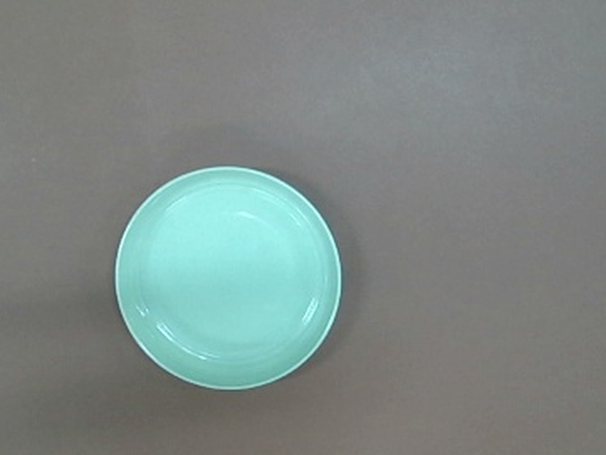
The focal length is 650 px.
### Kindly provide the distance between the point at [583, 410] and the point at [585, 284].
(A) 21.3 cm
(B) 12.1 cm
(B) 12.1 cm

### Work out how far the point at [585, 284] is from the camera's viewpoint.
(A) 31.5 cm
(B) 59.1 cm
(B) 59.1 cm

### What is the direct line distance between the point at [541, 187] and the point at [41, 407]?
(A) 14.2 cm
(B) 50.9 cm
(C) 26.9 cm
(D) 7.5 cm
(B) 50.9 cm

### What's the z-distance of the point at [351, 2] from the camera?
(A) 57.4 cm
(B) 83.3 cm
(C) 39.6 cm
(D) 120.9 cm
(A) 57.4 cm

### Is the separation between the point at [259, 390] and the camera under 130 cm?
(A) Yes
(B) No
(A) Yes

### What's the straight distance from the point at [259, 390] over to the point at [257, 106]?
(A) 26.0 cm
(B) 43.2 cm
(A) 26.0 cm

